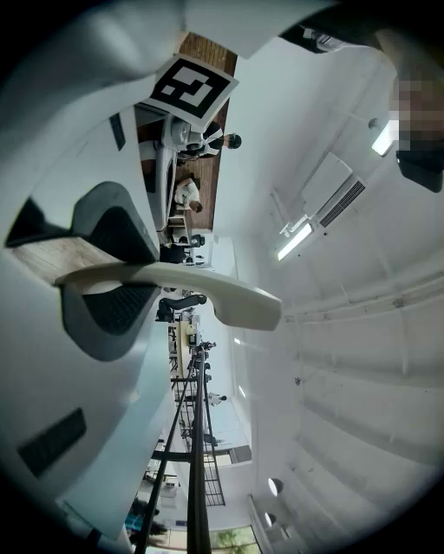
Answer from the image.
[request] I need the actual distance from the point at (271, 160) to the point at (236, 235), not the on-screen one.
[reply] 2.65 metres
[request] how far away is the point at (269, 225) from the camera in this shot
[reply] 4.04 metres
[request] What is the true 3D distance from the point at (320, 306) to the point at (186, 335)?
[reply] 2.82 metres
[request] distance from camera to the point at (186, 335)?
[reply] 2.11 metres
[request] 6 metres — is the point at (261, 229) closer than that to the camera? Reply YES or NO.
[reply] YES
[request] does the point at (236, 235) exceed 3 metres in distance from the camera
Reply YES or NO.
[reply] YES
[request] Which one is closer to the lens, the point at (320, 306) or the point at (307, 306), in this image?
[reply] The point at (320, 306)
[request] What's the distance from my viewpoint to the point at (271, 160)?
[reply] 2.22 metres
